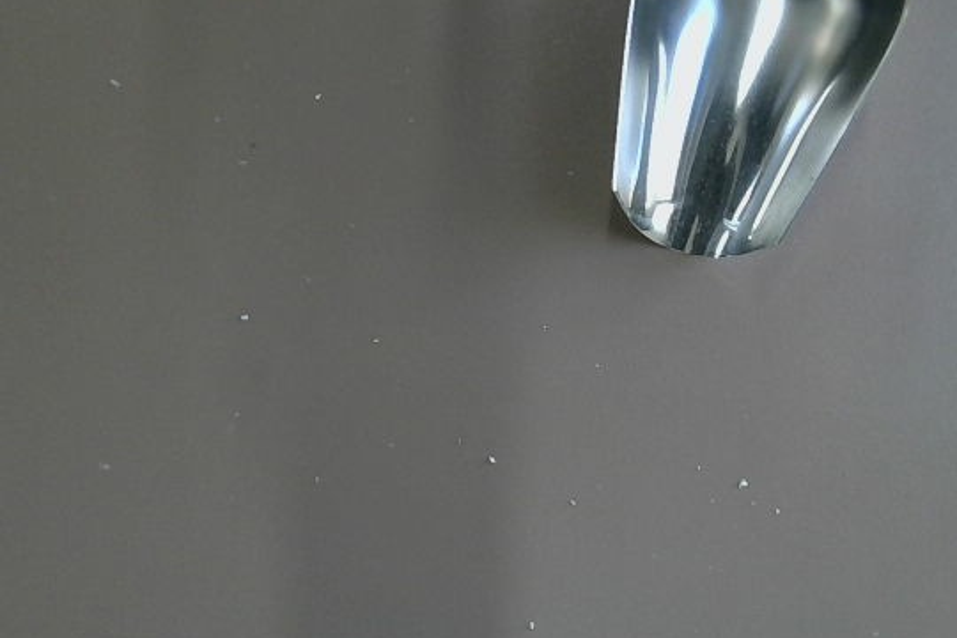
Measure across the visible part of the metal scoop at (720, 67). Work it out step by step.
True size ≈ 9.1 cm
Edge pixels: (622, 55), (868, 85)
Apparent size = √((868 − 622)² + (85 − 55)²) = 248 px
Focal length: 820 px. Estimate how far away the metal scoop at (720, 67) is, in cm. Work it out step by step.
Depth = focal length × true size / apparent size = 820 × 9.1 / 248 = 30.1 cm
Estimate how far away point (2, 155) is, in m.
0.342
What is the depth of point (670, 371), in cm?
33.4
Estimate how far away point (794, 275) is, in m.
0.332
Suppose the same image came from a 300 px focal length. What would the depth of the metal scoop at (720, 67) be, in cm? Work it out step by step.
Depth = focal length × true size / apparent size = 300 × 9.1 / 248 = 11.0 cm
